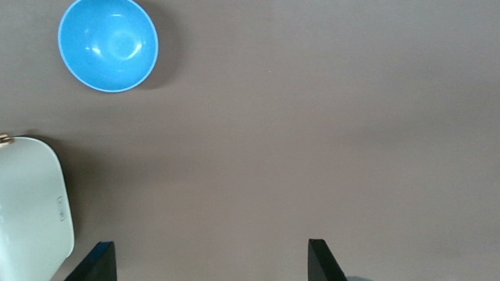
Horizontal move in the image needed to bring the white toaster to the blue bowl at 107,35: right.
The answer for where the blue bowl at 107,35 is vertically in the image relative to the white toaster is up.
